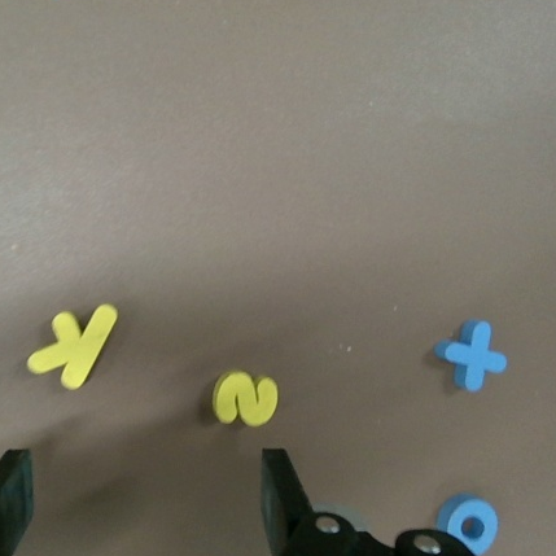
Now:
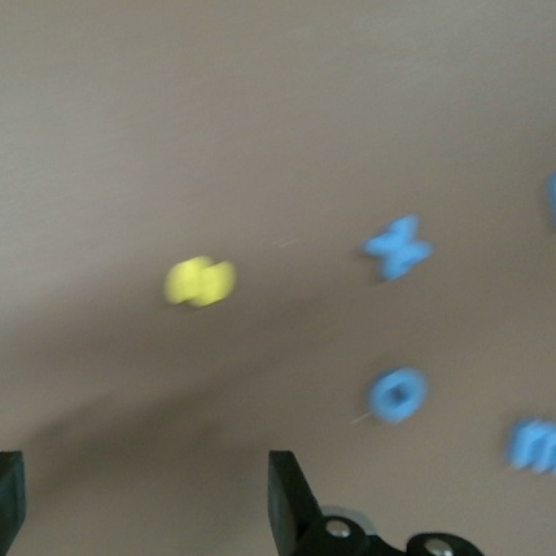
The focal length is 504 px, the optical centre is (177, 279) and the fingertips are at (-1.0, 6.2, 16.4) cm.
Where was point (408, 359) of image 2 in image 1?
[479, 487]
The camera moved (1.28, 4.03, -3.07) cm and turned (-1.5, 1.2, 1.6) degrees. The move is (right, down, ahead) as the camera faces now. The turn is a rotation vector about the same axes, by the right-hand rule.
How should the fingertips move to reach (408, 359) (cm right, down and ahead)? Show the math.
Match in image 1: (479, 487)
Lens distortion: small
Corrected for the turn = (479, 487) rotated by (1.5, -1.2, -1.6) degrees = (467, 461)
Disparity in y = 461 - 359 = 102 px
Pixels from centre = 461 - 279 = 182 px
Depth = (focal length × move down - pixels from centre × move ahead) / disparity = (504 × 4.03 - 182 × (-3.07)) / 102 = (2031.12 - (-558.74)) / 102 = 2589.86 / 102 = 25.4 cm
Right of the camera = (x - centre x) × depth / focal length = (408 - 177) × 25.4 / 504 = 11.6 cm
Down from the camera = (y - centre y) × depth / focal length = (359 - 279) × 25.4 / 504 = 4.0 cm
From the fingertips = (right, down, depth) - fingertips = (11.6, 4.0, 25.4) - (-1.0, 6.2, 16.4) = (12.6, -2.2, 9.0) cm
Would the fingertips close on that exact spot? no
